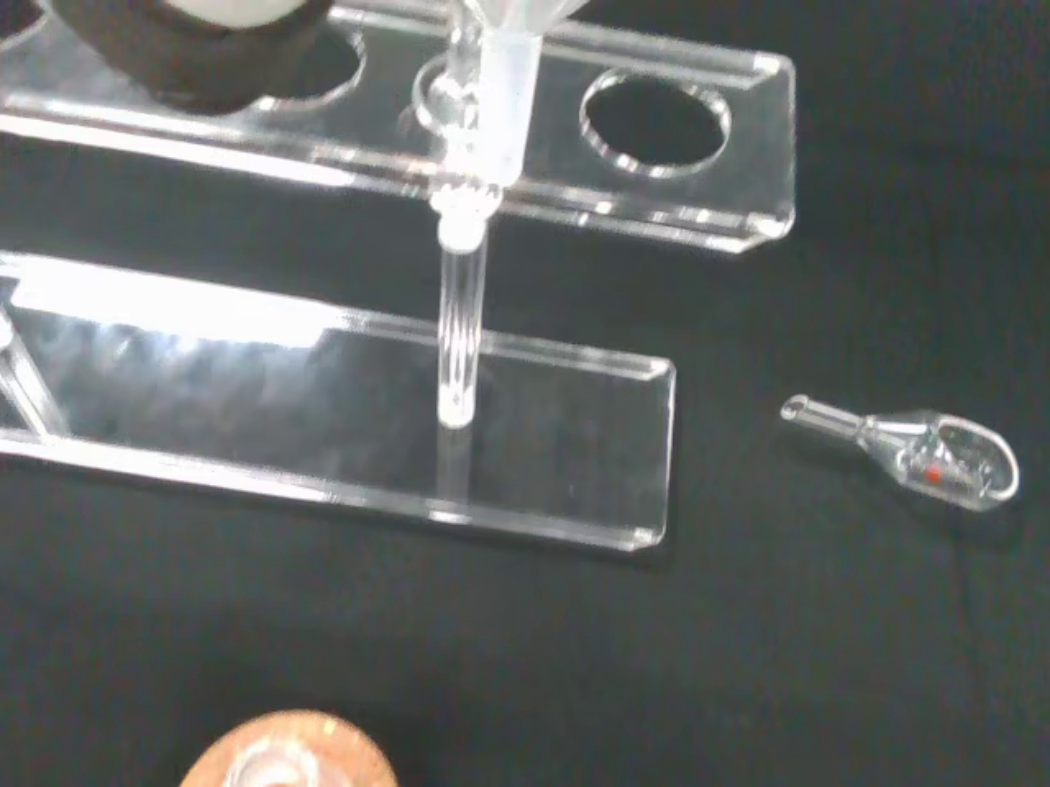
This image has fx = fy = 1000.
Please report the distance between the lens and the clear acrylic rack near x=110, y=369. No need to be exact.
45 centimeters
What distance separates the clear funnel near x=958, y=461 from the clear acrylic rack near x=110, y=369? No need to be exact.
38 centimeters
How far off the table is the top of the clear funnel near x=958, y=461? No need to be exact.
2 centimeters
